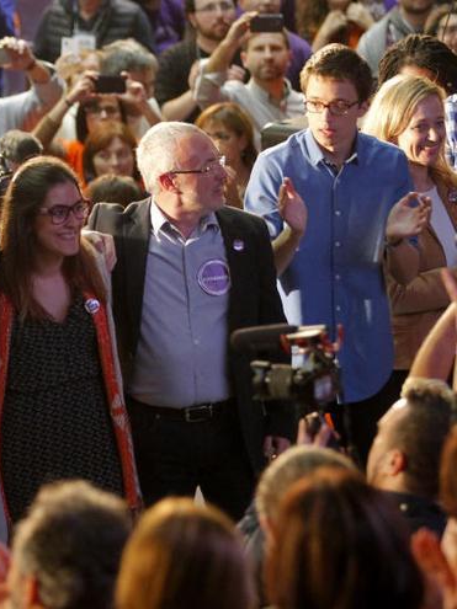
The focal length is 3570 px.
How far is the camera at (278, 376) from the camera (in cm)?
885.9
